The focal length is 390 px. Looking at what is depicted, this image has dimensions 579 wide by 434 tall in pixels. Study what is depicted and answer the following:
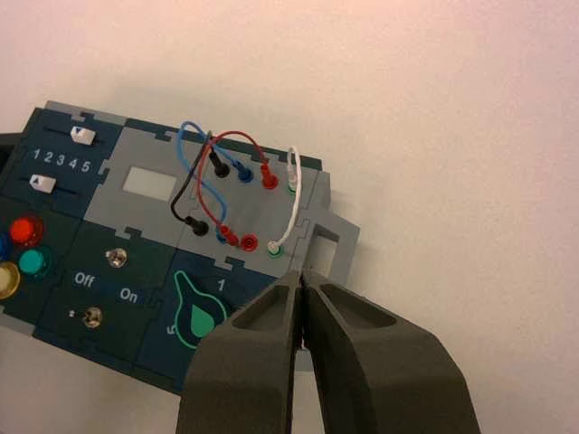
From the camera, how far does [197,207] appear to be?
0.344m

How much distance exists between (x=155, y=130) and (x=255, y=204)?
0.429 ft

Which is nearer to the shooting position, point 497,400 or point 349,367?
point 349,367

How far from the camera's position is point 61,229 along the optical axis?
35.4 centimetres

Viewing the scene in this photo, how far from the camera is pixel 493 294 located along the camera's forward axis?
14.68 inches

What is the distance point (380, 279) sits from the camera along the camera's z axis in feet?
1.279

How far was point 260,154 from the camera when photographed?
0.349 m

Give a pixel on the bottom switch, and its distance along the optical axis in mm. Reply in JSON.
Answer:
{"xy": [90, 317], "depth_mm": 326}

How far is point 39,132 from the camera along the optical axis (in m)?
0.389

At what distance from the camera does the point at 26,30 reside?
1.827ft

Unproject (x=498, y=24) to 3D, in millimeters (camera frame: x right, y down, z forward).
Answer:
(250, -230, 460)

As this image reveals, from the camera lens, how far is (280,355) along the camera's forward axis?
3.03 inches

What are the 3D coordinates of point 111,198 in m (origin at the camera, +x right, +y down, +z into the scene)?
(-0.167, -0.017, 0.357)

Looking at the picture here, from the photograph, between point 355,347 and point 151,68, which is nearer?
point 355,347

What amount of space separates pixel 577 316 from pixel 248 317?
0.387 m

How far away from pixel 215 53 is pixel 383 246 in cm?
32.7

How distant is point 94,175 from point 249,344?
344 millimetres

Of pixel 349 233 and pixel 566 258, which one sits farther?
pixel 566 258
